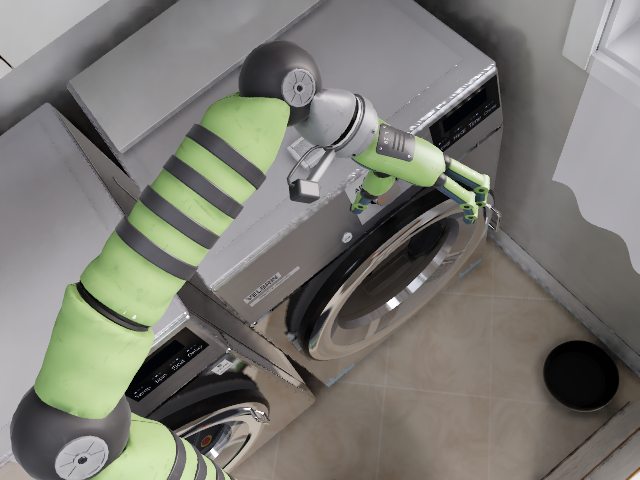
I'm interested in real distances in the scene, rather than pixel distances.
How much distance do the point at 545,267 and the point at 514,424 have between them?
1.638 feet

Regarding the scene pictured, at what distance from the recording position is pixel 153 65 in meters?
1.218

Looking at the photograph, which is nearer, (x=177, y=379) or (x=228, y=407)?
(x=177, y=379)

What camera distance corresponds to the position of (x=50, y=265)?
108.4 cm

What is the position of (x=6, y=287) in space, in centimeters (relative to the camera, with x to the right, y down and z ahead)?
(-61.4, 9.3, 108.6)

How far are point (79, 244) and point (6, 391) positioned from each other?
0.964ft

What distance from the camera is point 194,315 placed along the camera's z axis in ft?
3.354

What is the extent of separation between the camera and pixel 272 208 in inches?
40.48

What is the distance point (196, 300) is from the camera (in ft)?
3.774

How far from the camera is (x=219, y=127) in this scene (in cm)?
47.5

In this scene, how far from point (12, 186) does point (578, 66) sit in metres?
1.164

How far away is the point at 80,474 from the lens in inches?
19.17

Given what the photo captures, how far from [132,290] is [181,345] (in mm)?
581

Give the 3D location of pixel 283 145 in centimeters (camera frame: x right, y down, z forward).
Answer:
(-7.1, -18.4, 107.8)

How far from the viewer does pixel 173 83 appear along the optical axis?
1.185 metres

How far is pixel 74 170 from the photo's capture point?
116.8 cm

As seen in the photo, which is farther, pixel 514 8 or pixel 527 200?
pixel 527 200

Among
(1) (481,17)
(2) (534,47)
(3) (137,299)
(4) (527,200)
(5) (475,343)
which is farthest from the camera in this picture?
(5) (475,343)

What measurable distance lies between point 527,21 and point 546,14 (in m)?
0.058

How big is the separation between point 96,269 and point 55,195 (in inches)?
30.42

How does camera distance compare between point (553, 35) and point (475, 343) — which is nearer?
point (553, 35)

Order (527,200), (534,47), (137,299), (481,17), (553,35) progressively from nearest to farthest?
(137,299) → (553,35) → (534,47) → (481,17) → (527,200)

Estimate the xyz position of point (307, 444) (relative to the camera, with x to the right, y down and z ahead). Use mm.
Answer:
(-41, 667, 1809)
